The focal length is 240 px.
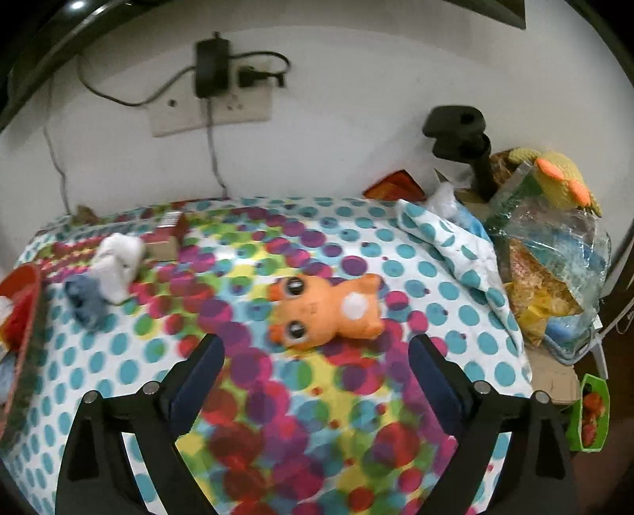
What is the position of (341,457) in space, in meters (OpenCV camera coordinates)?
(0.017, 0.121, 0.122)

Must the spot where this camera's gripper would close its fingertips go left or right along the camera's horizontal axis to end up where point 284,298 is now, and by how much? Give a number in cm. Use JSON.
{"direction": "left", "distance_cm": 2.2}

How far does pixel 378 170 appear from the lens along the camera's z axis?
1.042 feet

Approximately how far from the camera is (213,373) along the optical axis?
0.307 ft

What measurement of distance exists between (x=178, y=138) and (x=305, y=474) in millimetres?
389

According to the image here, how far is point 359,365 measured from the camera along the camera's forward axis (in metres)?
0.170

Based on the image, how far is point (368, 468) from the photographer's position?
0.115 m

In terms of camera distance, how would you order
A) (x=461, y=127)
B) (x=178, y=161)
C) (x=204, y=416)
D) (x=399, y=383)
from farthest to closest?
1. (x=178, y=161)
2. (x=461, y=127)
3. (x=399, y=383)
4. (x=204, y=416)

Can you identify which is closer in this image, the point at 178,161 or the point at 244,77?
the point at 244,77

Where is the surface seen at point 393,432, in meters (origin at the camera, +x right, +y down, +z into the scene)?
(0.053, 0.110, 0.132)

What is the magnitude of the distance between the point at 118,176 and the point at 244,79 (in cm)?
26.2

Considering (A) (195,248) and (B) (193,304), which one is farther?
(A) (195,248)

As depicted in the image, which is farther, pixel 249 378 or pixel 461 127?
pixel 461 127

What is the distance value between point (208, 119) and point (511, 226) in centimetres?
41.6

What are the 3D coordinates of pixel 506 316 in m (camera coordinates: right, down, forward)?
(0.188, 0.047, 0.183)

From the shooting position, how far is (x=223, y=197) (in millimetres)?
336

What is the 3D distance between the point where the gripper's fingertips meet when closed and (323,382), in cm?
5.5

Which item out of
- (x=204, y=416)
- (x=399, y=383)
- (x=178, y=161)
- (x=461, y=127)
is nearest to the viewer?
(x=204, y=416)

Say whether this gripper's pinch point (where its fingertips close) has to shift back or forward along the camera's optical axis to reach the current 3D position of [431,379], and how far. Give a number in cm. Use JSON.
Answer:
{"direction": "back", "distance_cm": 4.6}

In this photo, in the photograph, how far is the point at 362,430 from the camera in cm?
13.5

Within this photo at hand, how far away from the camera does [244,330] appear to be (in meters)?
0.190

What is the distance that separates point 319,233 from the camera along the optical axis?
0.921 ft

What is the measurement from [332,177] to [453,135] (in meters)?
0.175

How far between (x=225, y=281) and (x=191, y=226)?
0.122 m

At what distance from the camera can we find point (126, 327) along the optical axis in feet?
0.589

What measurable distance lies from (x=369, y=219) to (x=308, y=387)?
220 mm

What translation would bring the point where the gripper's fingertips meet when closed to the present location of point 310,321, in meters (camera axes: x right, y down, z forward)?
(-0.004, -0.003, 0.027)
